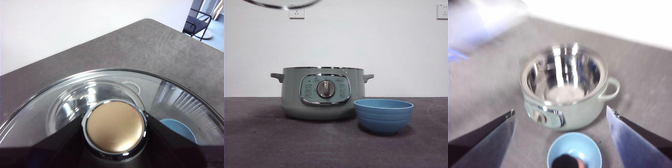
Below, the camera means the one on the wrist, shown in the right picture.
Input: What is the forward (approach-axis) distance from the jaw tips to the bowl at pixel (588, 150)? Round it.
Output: 18 cm
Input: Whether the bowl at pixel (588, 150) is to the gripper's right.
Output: yep
